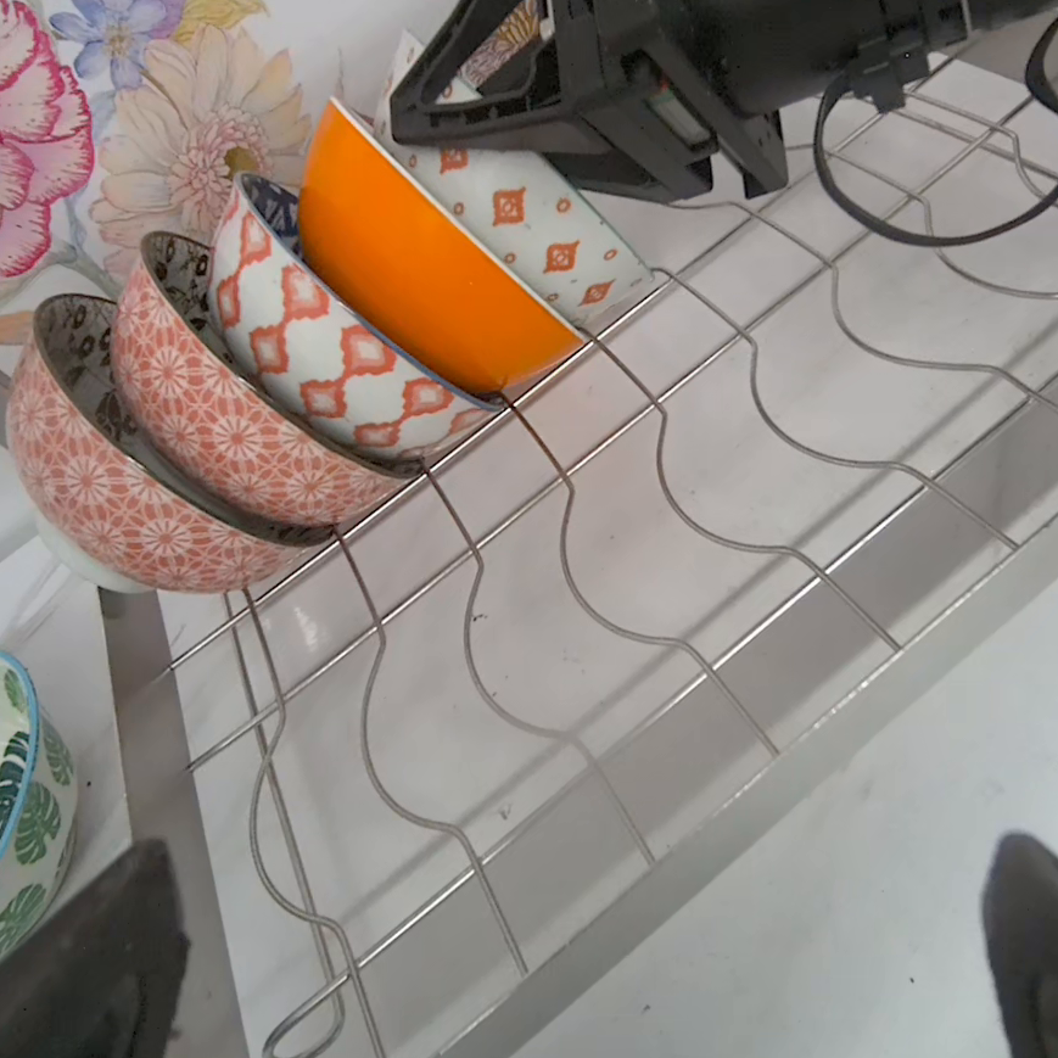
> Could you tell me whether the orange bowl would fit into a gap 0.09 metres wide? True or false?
true
